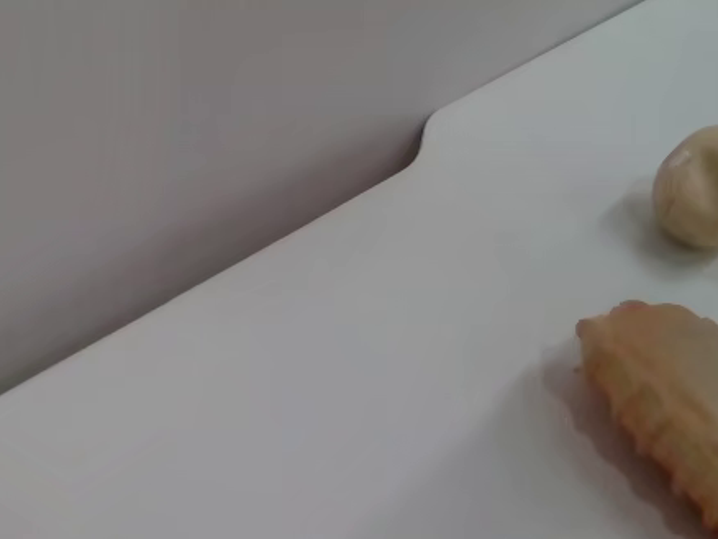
Q: Does point column 677, row 475 appear deeper in the image than point column 248, row 158?
A: no
Q: Which has more distance from the camera: point column 356, row 140 or point column 143, row 233? Use a full sentence.
A: From the camera's viewpoint, the farther of point column 143, row 233 and point column 356, row 140 is point column 356, row 140.
Q: Is the separation between point column 407, row 433 and the camera under 20 inches?
A: yes
